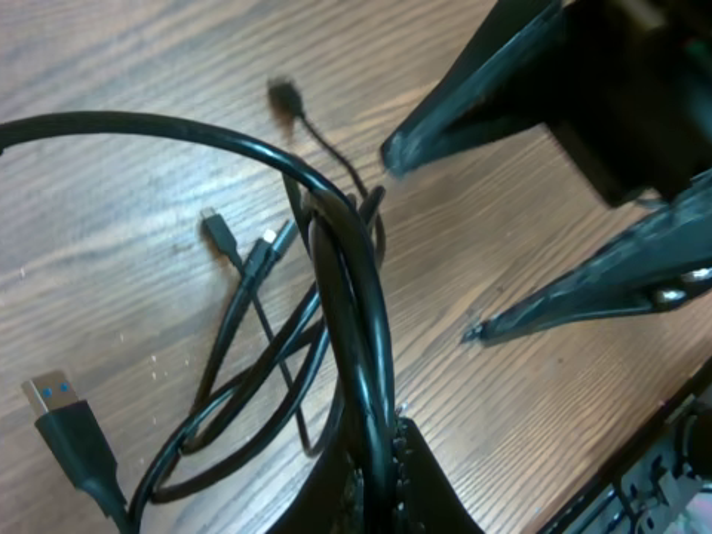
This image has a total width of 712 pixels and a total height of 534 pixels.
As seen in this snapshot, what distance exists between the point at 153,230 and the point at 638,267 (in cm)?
27.9

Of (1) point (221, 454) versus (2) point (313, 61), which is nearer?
(1) point (221, 454)

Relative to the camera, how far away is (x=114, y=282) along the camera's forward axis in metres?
0.305

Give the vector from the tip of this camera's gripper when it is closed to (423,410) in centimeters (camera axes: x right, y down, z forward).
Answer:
(4.7, 7.5, 27.1)

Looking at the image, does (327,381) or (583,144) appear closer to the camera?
(583,144)

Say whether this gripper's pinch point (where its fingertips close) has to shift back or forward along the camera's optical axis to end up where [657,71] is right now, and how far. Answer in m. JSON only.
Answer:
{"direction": "forward", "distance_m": 0.039}

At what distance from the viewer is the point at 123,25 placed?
31.8 cm

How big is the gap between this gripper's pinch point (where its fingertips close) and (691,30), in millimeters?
144

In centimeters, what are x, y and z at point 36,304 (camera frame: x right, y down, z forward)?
(-18.6, 2.2, 29.1)

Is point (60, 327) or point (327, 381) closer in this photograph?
point (60, 327)

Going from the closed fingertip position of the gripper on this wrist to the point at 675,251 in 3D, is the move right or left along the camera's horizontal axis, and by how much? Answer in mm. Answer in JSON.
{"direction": "right", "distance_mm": 80}

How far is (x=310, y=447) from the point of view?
0.336m

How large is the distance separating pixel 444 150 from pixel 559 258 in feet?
0.922

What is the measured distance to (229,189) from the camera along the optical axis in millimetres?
331

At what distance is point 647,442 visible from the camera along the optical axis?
0.411 metres

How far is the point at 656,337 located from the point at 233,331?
39.7cm

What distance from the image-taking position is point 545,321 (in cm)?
14.9

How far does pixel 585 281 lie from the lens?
134mm

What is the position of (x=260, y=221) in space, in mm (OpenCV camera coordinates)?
(-65, -31, 337)

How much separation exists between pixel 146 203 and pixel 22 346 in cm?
10.7

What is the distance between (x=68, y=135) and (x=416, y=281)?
248 millimetres

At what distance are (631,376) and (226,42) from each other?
44.6 cm

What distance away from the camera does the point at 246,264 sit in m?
0.330

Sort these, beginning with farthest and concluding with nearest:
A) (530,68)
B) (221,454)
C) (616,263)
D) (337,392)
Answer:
(337,392) > (221,454) > (530,68) > (616,263)

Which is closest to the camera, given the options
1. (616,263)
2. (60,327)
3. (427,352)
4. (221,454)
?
(616,263)

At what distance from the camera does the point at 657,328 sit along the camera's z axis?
1.488 ft

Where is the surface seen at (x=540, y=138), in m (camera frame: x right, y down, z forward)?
(0.166, -0.115, 0.422)
